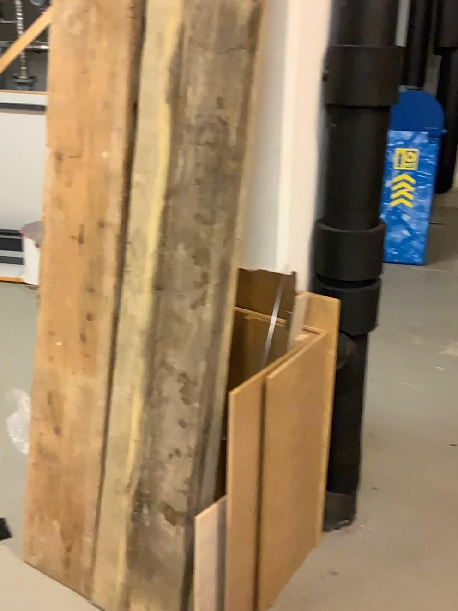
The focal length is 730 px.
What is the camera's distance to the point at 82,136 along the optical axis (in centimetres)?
177

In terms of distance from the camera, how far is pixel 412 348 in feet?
11.6

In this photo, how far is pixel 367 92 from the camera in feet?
6.19

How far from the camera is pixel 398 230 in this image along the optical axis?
4.66 meters

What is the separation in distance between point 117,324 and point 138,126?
0.48 meters

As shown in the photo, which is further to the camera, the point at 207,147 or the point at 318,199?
the point at 318,199

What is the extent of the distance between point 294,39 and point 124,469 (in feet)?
3.85

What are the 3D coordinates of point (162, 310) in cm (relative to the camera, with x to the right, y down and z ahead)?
(-15, 1, 171)

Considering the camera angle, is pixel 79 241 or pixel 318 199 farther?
pixel 318 199

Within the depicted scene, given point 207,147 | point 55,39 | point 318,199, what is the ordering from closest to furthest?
point 207,147, point 55,39, point 318,199

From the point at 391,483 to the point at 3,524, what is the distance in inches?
50.0

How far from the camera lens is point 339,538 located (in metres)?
2.27

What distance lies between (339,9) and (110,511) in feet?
4.62

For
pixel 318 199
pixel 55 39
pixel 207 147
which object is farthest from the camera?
pixel 318 199

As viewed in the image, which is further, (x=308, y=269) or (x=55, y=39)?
(x=308, y=269)

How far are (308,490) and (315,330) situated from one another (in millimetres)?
460

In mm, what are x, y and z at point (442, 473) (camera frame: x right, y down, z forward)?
(747, 583, 2601)

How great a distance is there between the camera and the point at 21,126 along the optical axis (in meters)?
4.50

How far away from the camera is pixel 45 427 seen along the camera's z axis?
2.00 meters

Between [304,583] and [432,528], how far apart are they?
0.49 metres

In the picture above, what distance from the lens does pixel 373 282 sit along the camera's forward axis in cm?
211

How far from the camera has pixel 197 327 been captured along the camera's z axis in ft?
5.57

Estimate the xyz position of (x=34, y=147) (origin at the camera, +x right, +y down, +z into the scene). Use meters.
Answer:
(-1.20, -0.98, 4.49)
